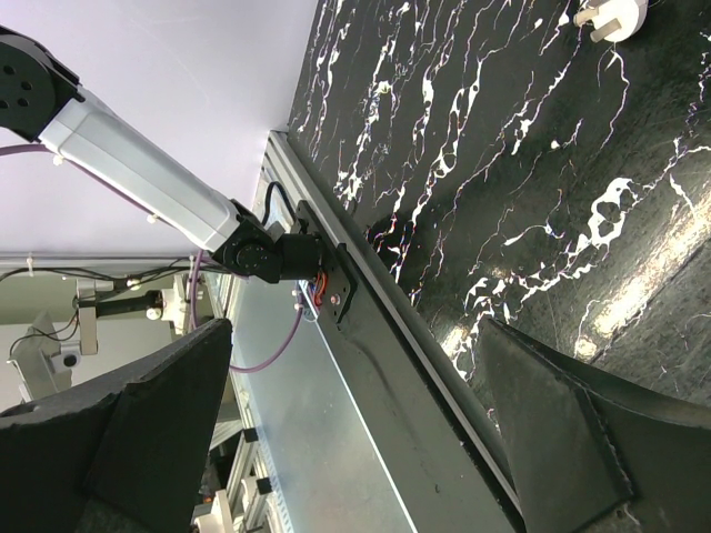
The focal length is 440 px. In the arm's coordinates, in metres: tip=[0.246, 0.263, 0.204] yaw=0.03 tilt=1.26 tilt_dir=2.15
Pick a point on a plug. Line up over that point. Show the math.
Plug: pixel (616, 19)
Spot straight below the gripper: (643, 316)
Error right in the image ≈ 0.007 m (measured parallel to the ground, though from here the point appears left of the landing spot)
Error up in the image ≈ 0.167 m
Image right, in the arm's axes = (cos(yaw), sin(yaw)) = (cos(0.03), sin(0.03)) = (1.000, 0.030)
Image up, in the arm's axes = (-sin(yaw), cos(yaw)) = (-0.030, 1.000)
Move = error right · image right + error up · image up = 0.007 · (1.000, 0.030) + 0.167 · (-0.030, 1.000) = (0.002, 0.167) m
Target = tip + move = (0.246, 0.263) + (0.002, 0.167) = (0.248, 0.430) m
Length of the move = √(0.002² + 0.167²) = 0.167 m
Lined up already (within 0.02 m)? 0.167 ≥ 0.02, so no
